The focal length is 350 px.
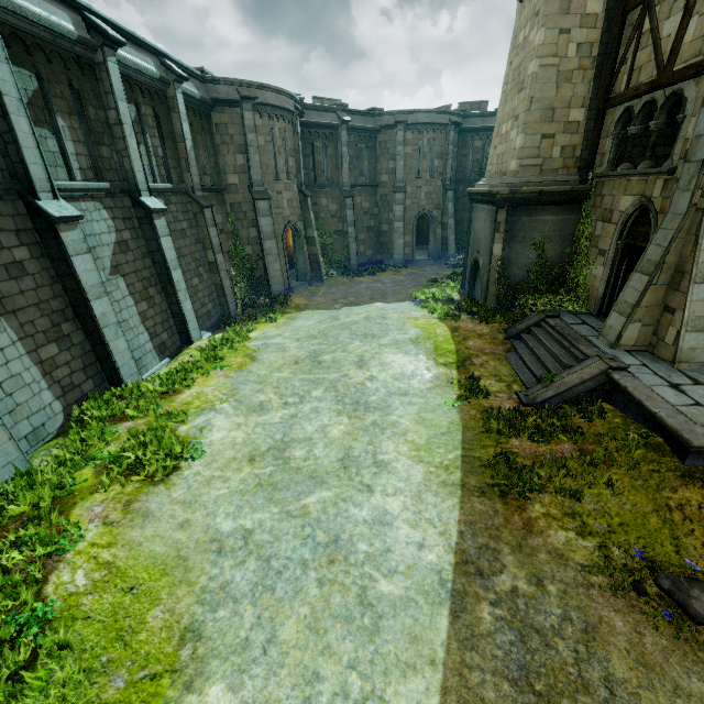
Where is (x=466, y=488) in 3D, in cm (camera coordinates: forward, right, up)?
(688, 225, -268)

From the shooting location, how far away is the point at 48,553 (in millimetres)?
5477

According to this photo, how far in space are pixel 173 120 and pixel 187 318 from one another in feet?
25.5

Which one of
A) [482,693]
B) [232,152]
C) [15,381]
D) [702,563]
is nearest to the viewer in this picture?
[482,693]

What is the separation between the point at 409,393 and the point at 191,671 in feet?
24.0

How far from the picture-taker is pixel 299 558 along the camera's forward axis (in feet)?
18.6

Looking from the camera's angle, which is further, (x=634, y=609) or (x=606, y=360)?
(x=606, y=360)

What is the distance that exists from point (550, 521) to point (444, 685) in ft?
10.7

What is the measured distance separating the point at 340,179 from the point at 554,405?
2125 cm

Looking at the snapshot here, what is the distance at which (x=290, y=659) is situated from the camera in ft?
14.6

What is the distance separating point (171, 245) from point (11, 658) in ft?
37.4

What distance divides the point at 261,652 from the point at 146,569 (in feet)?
7.51

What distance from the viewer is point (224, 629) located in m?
4.79

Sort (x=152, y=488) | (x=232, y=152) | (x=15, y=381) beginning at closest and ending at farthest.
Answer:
(x=152, y=488) < (x=15, y=381) < (x=232, y=152)

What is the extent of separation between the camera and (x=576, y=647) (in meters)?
4.58

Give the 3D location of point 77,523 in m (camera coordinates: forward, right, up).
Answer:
(5.91, -4.61, -2.87)

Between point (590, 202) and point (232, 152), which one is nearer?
point (590, 202)

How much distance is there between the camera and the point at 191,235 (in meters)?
14.8

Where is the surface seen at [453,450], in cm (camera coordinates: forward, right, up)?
(786, 227, -220)

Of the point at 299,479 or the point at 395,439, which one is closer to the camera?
the point at 299,479

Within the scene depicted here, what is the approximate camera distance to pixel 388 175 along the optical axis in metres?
26.3

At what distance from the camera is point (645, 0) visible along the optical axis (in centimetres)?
980

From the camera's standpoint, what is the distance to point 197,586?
17.4 ft
